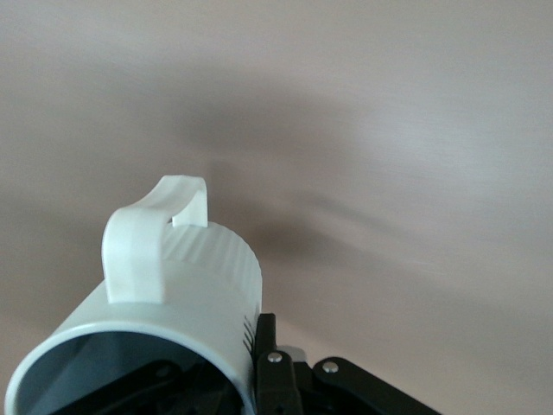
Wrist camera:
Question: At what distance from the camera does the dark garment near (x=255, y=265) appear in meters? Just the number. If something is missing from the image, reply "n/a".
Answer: n/a

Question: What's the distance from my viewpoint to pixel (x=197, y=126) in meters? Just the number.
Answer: 0.248

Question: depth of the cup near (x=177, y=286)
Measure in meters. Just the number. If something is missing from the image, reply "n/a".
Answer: 0.121

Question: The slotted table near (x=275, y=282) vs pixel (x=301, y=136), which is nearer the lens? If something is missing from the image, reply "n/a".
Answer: n/a

